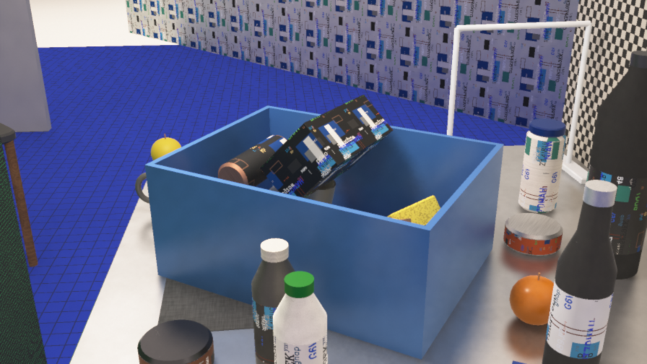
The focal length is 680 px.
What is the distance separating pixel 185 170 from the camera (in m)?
0.967

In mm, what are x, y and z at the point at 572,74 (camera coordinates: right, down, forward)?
(510, -221, 1384)

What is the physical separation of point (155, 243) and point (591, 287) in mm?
568

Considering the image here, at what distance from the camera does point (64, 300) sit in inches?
79.77

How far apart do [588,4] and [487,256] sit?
0.604 metres

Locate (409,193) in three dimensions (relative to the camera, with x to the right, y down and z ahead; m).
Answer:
(0.135, 0.019, 1.060)

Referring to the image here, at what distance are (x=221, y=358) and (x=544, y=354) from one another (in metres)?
0.373

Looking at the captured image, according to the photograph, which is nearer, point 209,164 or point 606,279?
point 606,279

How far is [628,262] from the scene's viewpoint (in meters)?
0.945

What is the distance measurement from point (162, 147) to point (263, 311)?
658mm

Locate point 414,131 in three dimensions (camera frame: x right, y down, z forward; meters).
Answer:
(0.137, -0.075, 1.018)

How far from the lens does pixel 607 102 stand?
895 millimetres

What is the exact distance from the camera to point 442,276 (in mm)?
805

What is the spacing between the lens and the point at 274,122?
1137 millimetres

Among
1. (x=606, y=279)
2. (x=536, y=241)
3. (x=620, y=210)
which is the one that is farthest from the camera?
(x=536, y=241)

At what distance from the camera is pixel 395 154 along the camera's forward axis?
1.047 m

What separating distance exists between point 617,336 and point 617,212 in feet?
0.566

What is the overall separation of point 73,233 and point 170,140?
4.174 ft

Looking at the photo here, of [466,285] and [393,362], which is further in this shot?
[466,285]

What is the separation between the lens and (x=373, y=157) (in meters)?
1.068

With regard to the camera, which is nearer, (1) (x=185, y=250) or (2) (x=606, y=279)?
(2) (x=606, y=279)

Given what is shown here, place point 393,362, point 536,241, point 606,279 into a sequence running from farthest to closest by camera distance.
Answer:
point 536,241
point 393,362
point 606,279

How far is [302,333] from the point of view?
672 millimetres
